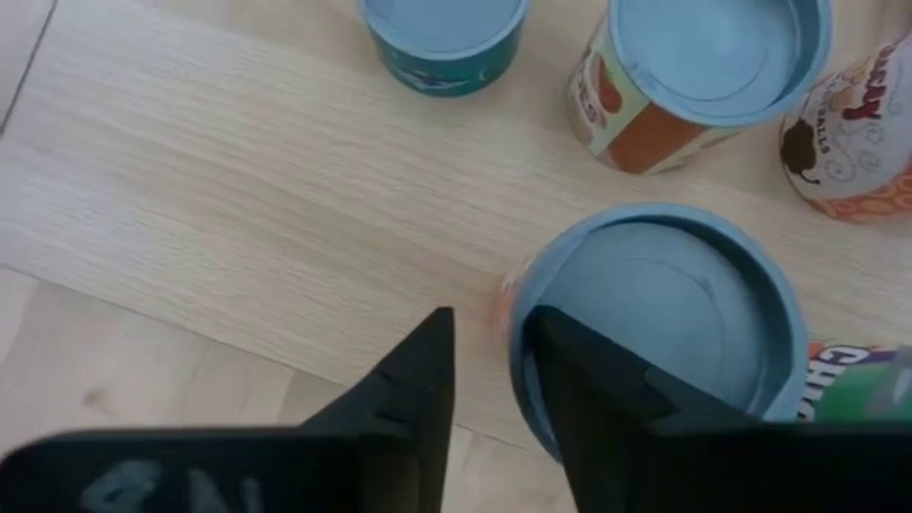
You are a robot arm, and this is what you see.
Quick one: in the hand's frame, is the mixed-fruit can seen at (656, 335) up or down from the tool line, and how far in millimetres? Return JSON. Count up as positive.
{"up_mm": 4}

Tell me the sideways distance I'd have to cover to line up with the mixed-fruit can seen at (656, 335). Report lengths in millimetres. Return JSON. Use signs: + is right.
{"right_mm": 33}

